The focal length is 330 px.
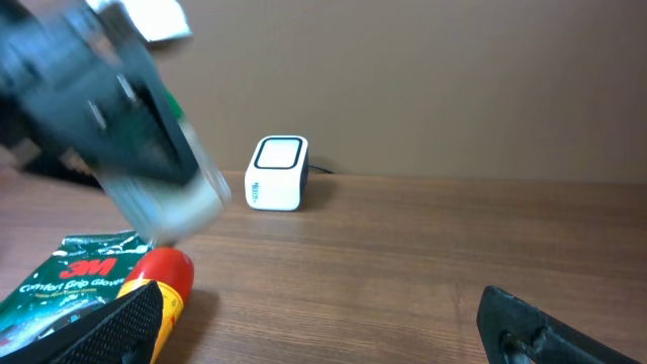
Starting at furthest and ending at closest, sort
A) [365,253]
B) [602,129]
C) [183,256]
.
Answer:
[602,129], [365,253], [183,256]

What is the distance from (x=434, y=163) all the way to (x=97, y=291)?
0.54 meters

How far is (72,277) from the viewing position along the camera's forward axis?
0.37m

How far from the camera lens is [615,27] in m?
0.47

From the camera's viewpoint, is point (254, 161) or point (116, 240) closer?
point (116, 240)

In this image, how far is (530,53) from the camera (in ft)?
1.64

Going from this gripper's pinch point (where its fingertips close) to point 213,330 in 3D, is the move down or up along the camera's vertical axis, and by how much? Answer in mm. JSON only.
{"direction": "down", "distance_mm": 110}

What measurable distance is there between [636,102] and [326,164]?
50.6cm

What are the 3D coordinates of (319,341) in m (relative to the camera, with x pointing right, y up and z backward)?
(0.000, -0.147, -0.300)

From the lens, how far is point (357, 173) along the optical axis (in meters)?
0.64

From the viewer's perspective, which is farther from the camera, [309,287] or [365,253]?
[365,253]

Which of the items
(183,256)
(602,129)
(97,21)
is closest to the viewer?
(97,21)

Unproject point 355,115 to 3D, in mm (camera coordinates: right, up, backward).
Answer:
(63, 118, -595)

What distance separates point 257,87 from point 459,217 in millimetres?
413

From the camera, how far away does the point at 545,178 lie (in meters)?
0.58

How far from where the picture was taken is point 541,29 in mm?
484

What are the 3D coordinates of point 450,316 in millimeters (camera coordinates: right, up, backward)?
(127, -133, -319)

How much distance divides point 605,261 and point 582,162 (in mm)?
244

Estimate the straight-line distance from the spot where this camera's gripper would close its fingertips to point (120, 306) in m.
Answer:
0.05

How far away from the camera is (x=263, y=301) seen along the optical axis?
1.141 ft

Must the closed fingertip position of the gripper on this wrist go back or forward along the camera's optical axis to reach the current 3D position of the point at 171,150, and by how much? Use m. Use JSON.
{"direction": "forward", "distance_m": 0.088}

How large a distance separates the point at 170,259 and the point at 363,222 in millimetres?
264

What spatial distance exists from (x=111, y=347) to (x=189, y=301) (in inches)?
12.19

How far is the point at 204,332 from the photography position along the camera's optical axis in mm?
315

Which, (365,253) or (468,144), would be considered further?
(468,144)

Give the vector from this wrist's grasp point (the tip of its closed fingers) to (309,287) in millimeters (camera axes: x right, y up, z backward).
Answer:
(-12, -84, -269)

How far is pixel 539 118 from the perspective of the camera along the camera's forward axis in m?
0.54
